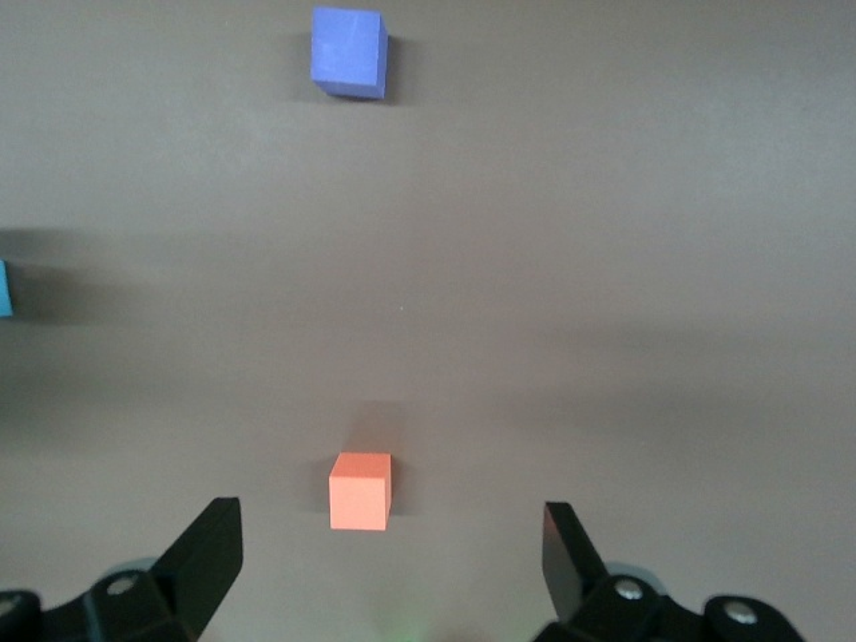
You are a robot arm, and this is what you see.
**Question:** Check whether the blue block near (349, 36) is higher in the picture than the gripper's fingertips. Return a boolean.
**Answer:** true

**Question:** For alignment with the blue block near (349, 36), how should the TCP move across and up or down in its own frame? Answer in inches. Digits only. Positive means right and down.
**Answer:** -2.3, -10.8

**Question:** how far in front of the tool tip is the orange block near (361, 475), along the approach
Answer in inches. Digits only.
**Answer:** 15.3

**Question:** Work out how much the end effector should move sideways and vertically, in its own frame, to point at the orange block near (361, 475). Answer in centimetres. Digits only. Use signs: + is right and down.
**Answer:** -6.2, 15.3

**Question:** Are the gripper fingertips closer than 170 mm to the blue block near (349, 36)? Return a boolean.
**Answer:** false

